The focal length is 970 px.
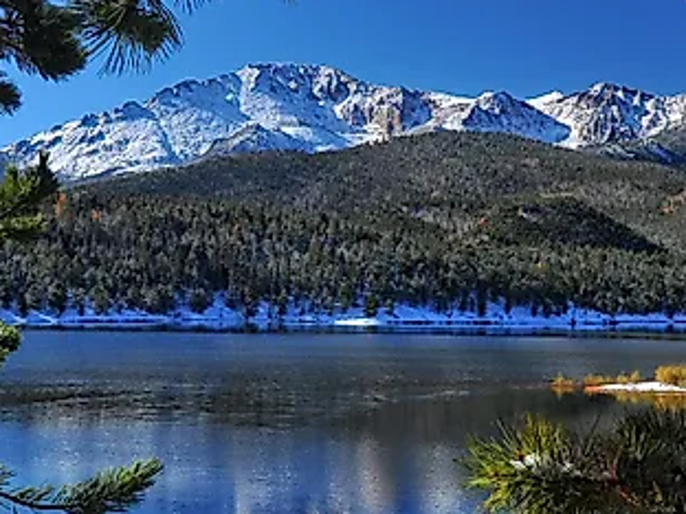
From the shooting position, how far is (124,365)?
6039cm

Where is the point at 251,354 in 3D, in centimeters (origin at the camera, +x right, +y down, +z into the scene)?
(-672, 744, 7184)

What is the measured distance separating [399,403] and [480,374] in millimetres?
15327

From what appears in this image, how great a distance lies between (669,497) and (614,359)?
71.0m

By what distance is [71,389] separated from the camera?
45492 mm

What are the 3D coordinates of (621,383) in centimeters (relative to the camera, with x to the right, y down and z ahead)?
(1421, 654, 4875)

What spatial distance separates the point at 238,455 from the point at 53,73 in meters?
28.0

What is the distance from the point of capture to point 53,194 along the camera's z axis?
5.09m

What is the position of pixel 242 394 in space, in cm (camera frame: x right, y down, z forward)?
(-480, 674, 4651)

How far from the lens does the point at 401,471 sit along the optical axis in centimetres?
2921

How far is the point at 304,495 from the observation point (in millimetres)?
26238

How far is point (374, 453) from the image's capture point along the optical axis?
3167cm

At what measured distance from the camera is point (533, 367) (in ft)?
202

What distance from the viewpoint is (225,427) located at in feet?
118

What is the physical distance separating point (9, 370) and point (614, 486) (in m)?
58.3

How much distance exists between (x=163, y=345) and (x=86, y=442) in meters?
49.6

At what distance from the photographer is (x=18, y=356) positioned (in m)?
64.7
